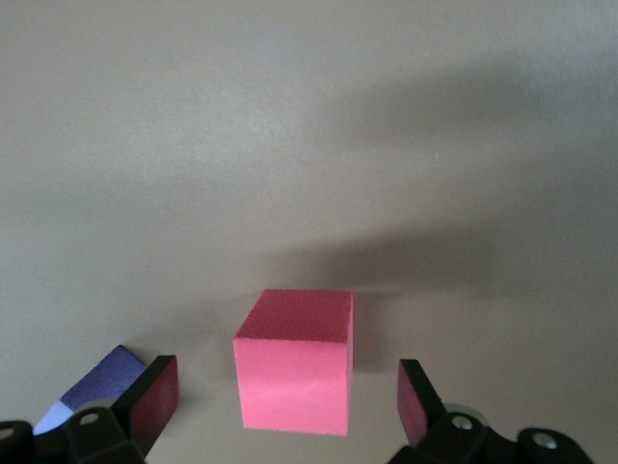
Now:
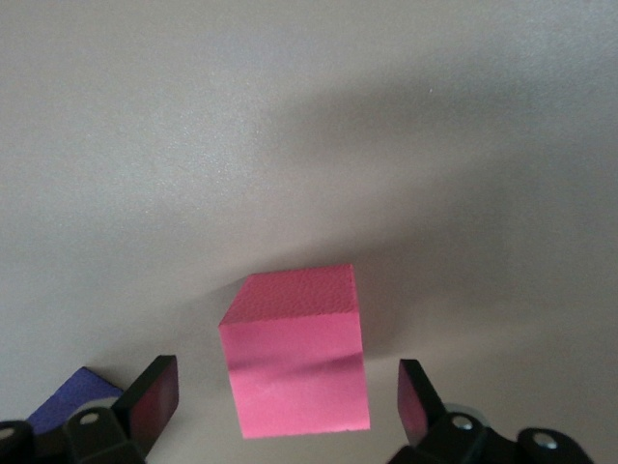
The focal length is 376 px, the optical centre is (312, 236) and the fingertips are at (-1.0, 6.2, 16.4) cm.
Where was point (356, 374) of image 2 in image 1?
[340, 391]
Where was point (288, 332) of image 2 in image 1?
[288, 351]
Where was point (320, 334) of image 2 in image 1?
[313, 357]
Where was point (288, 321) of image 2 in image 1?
[288, 342]
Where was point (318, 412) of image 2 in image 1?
[306, 416]
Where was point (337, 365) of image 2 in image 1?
[325, 383]
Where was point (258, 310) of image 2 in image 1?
[265, 328]
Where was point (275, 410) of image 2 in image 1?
[272, 410]
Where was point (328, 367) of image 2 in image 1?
[318, 383]
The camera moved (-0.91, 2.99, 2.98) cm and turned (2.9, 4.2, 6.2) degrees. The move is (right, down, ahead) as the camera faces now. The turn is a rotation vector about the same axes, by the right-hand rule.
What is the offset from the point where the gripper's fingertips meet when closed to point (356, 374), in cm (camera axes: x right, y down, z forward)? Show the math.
In image 1: (340, 391)
Lens distortion: small
Corrected for the turn = (340, 391) rotated by (-2.9, -4.2, -6.2) degrees = (331, 410)
Parallax in y = 410 - 374 = 36 px
Pixels from centre = 410 - 236 = 174 px
Depth = (focal length × move down - pixels from centre × move ahead) / parallax = (376 × 2.99 - 174 × 2.98) / 36 = (1124.24 - 518.52) / 36 = 605.72 / 36 = 16.8 cm
Right of the camera = (x - centre x) × depth / focal length = (356 - 312) × 16.8 / 376 = 2.0 cm
Down from the camera = (y - centre y) × depth / focal length = (374 - 236) × 16.8 / 376 = 6.2 cm
Offset = (right, down, depth) - fingertips = (2.0, 6.2, 16.8) - (-1.0, 6.2, 16.4) = (3.0, 0.0, 0.4) cm
Between the fingers? maybe
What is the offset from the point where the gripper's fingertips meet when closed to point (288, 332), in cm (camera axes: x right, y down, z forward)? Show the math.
In image 1: (288, 351)
Lens distortion: small
Corrected for the turn = (288, 351) rotated by (-2.9, -4.2, -6.2) degrees = (273, 376)
Parallax in y = 376 - 332 = 44 px
Pixels from centre = 376 - 236 = 140 px
Depth = (focal length × move down - pixels from centre × move ahead) / parallax = (376 × 2.99 - 140 × 2.98) / 44 = (1124.24 - 417.2) / 44 = 707.04 / 44 = 16.1 cm
Right of the camera = (x - centre x) × depth / focal length = (288 - 312) × 16.1 / 376 = -1.0 cm
Down from the camera = (y - centre y) × depth / focal length = (332 - 236) × 16.1 / 376 = 4.1 cm
Offset = (right, down, depth) - fingertips = (-1.0, 4.1, 16.1) - (-1.0, 6.2, 16.4) = (0.0, -2.1, -0.3) cm
Between the fingers? no
